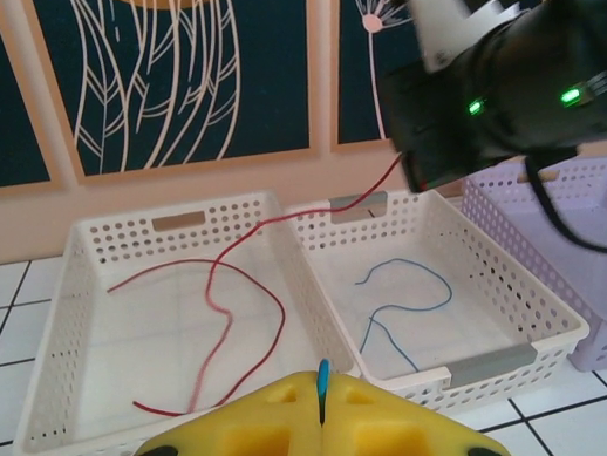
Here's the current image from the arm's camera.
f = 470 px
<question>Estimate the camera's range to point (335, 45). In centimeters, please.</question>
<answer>61.0 centimeters</answer>
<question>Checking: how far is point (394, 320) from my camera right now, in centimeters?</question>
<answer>51.9 centimeters</answer>
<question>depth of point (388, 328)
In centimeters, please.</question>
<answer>50.9 centimeters</answer>
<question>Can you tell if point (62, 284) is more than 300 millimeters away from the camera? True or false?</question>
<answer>true</answer>
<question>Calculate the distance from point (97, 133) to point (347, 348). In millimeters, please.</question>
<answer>423 millimeters</answer>
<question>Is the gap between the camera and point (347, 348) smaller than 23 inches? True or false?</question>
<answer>true</answer>
